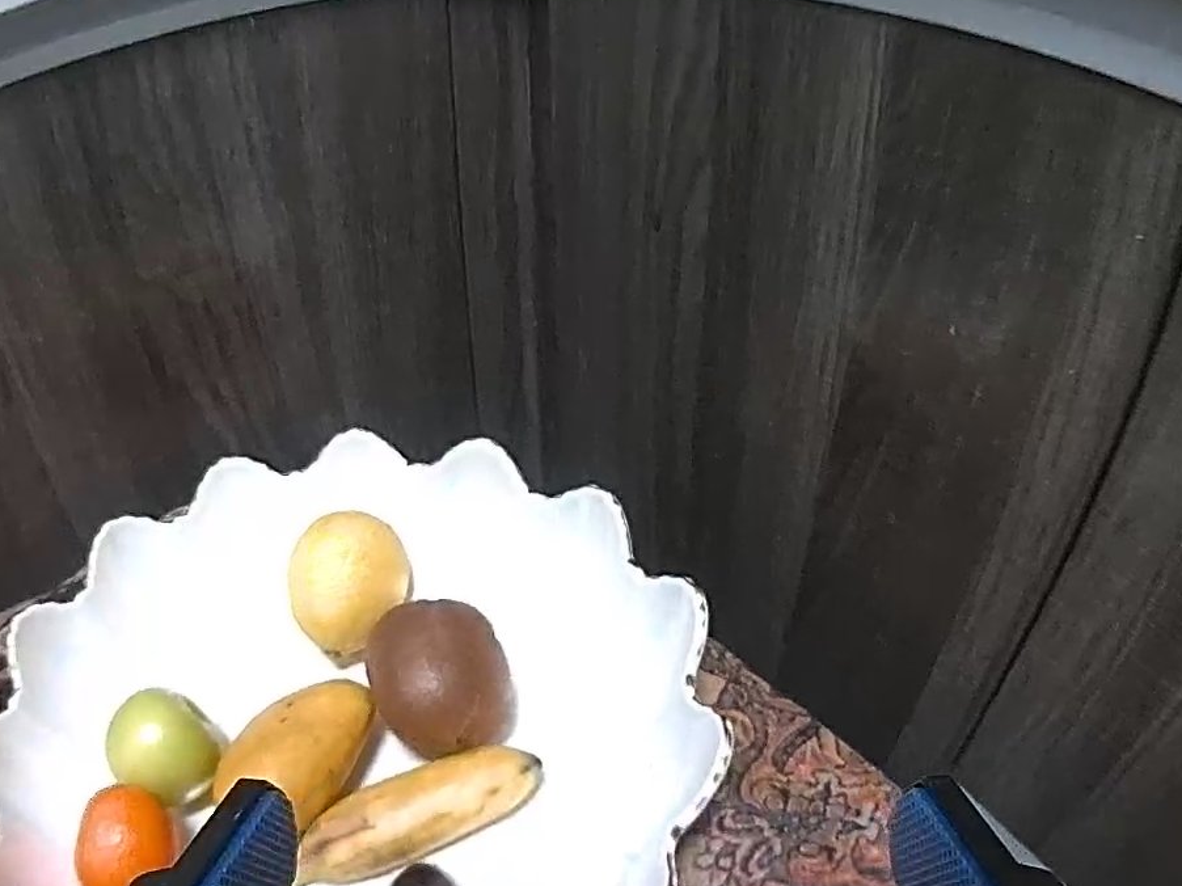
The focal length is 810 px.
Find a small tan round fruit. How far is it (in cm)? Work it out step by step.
Position in the image: (351, 569)
Endpoints: (302, 629), (388, 525)
Size in pixels = sqrt((388 - 302)**2 + (629 - 525)**2) = 135 px
Real size ~ 5.8 cm
Depth = focal length * real size / size in pixels = 810 * 5.8 / 135 = 34.8 cm
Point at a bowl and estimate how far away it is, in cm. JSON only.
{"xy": [184, 604], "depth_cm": 33.4}
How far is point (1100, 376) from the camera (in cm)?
21.6
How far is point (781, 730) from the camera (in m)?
0.332
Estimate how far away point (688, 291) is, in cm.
37.9
